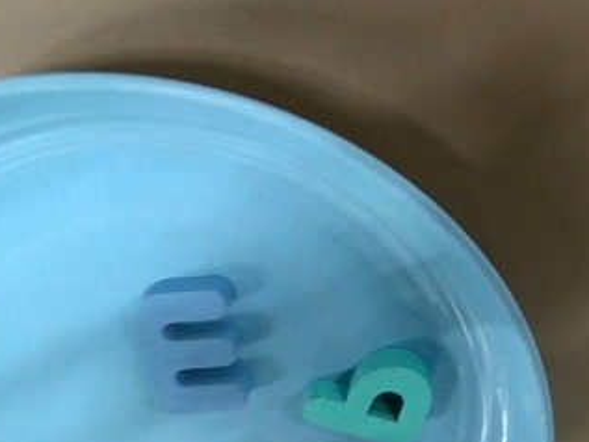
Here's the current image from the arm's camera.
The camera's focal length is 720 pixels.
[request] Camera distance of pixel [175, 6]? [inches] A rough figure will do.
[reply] 6in
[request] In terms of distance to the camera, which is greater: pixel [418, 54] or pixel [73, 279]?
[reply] pixel [73, 279]
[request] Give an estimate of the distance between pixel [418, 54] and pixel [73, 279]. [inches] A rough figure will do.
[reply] 4in
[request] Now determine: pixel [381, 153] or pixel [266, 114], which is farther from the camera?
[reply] pixel [381, 153]
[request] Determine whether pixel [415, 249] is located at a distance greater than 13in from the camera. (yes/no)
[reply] no
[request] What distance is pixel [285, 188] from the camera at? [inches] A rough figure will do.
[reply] 7in
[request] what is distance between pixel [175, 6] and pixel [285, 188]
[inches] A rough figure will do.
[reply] 2in
